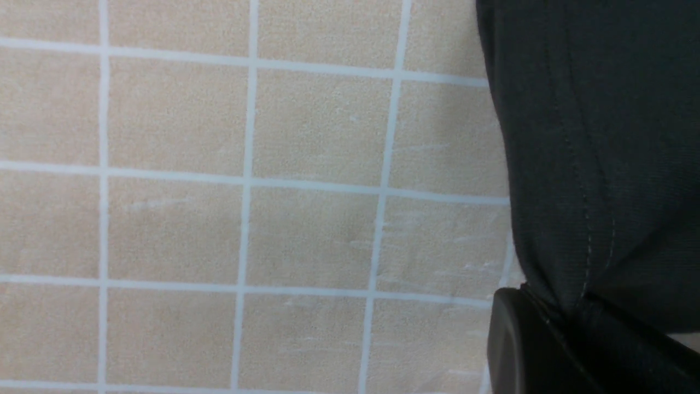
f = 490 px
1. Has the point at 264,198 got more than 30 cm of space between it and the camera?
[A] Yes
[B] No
[B]
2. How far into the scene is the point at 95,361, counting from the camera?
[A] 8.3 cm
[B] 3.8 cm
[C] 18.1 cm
[C]
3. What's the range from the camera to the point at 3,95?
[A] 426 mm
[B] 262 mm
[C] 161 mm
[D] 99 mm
[C]
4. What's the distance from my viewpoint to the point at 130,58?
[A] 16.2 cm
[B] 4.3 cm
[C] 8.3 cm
[A]
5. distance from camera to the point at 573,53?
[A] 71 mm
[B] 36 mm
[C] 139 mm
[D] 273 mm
[C]
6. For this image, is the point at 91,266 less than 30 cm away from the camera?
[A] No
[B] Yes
[B]
